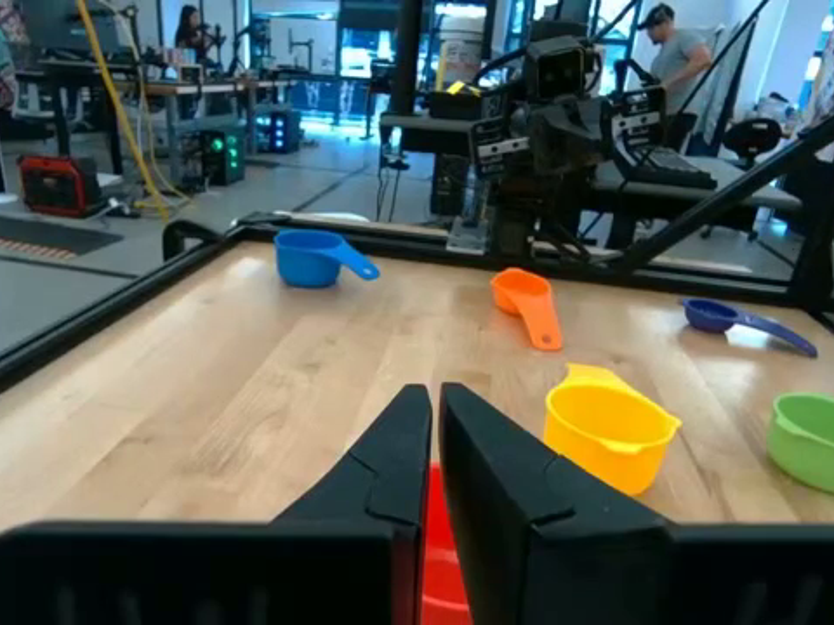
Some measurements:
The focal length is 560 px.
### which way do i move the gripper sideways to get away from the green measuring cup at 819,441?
left

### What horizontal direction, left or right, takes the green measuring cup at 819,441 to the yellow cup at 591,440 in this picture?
left

